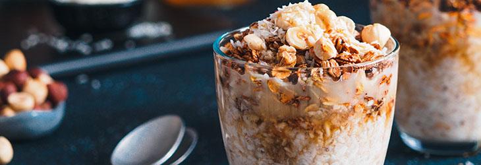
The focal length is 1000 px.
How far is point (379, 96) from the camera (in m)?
0.461
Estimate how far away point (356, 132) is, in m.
0.461
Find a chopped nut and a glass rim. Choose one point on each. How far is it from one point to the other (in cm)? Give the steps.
Chopped nut: at (375, 33), depth: about 47.0 cm
Glass rim: at (258, 65), depth: about 44.6 cm
Difference in the image plane: about 5.8 cm
Depth difference = 47.0 - 44.6 = 2.4 cm
Distance = sqrt(difference in the image plane^2 + depth difference^2) = sqrt(5.8^2 + 2.4^2) = 6.3 cm
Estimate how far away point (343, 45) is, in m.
0.452
